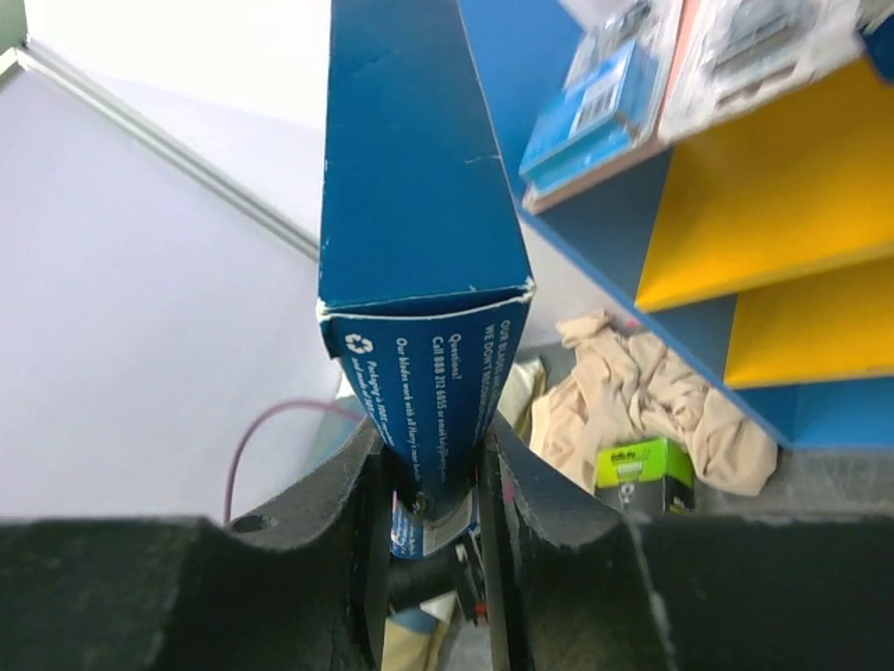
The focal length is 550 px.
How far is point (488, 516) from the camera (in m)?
0.10
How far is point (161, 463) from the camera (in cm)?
84.6
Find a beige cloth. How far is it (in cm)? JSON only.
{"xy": [629, 390], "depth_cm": 71.8}
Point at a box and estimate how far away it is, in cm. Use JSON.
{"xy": [647, 475], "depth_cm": 61.5}
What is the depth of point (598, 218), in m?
0.43
